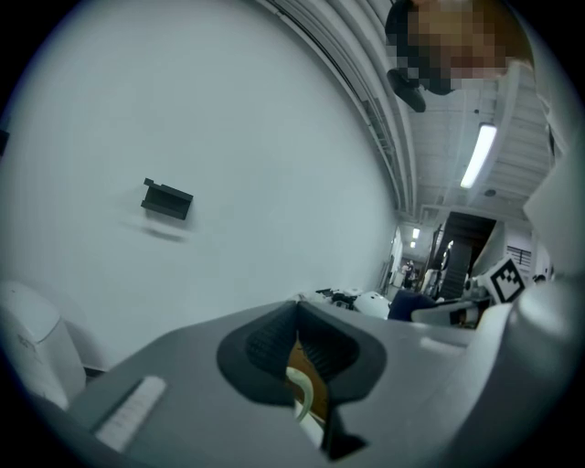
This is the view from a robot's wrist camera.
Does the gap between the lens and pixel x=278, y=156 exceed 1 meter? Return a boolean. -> false
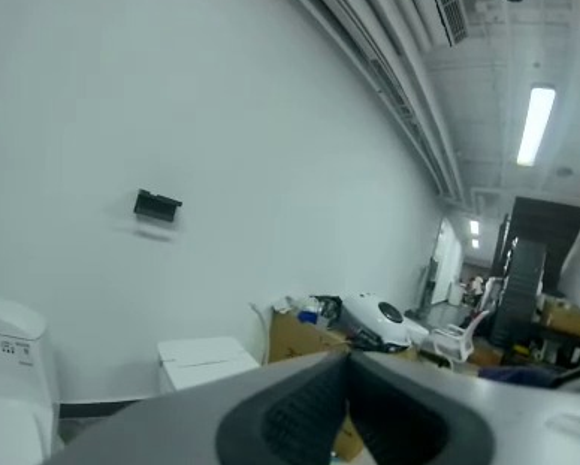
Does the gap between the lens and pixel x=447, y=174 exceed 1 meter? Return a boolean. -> true
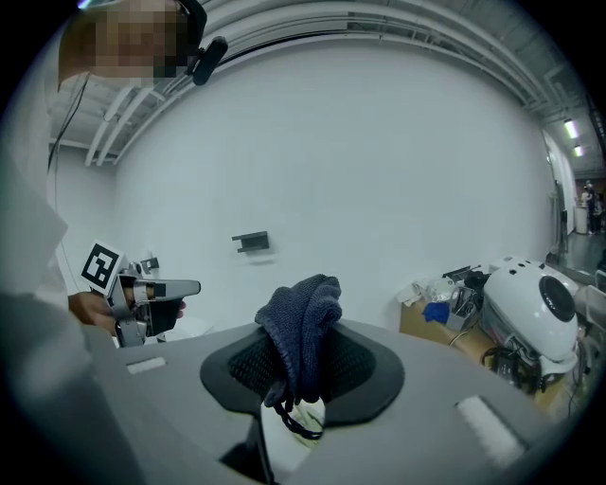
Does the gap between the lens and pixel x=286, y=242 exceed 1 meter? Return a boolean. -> false
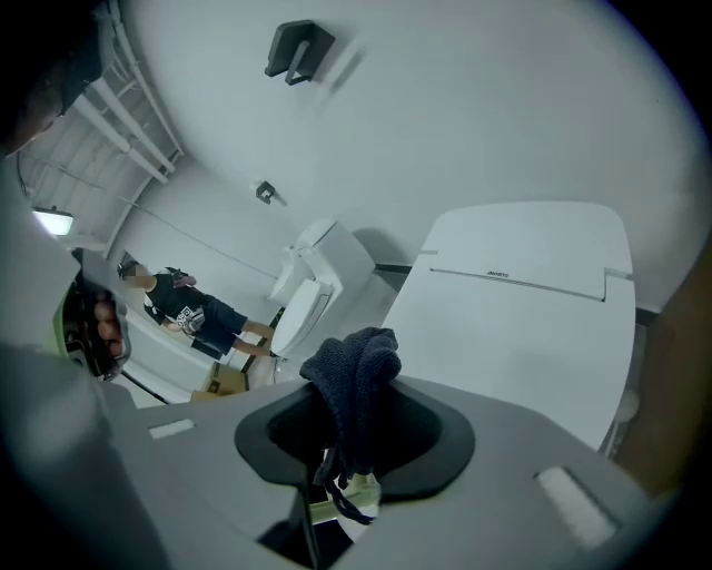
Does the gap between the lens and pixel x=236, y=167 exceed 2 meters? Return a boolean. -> false
